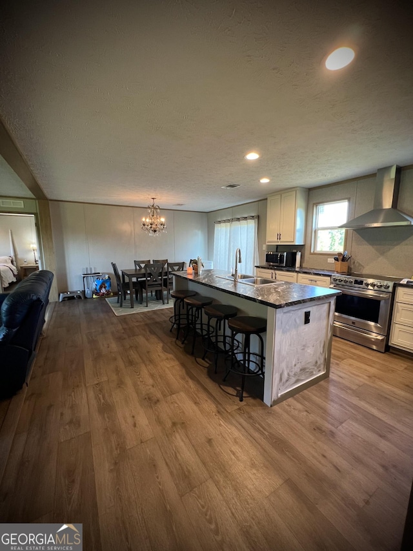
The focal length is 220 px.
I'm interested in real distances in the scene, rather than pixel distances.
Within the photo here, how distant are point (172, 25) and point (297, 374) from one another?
2.65m

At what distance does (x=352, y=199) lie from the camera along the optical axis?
366cm

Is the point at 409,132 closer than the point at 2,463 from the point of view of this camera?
No

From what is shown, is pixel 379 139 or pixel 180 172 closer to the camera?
pixel 379 139

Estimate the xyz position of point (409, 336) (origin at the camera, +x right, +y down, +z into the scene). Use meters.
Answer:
(2.54, 0.77, 2.69)

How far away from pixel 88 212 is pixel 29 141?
388 cm

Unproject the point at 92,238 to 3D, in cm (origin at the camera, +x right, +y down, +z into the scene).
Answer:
(-318, -103, 601)

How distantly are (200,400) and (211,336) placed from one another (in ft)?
3.21

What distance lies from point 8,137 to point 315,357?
3.78 m

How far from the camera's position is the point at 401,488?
50.8 inches

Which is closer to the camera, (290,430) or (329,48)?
(329,48)

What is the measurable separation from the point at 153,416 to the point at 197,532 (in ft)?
2.78

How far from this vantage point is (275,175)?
11.3ft

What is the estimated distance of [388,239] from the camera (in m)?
3.25

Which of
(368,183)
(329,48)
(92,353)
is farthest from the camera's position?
(368,183)

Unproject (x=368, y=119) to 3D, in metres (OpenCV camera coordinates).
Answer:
(1.41, -1.35, 1.87)

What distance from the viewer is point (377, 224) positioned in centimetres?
302

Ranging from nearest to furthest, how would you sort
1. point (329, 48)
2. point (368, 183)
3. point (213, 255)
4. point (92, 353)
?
1. point (329, 48)
2. point (92, 353)
3. point (368, 183)
4. point (213, 255)

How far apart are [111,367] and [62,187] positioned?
365cm

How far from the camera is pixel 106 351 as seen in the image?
9.67ft

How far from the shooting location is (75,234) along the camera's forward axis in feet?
19.0

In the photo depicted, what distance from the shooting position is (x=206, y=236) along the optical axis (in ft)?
25.4

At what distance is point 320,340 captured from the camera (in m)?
2.19
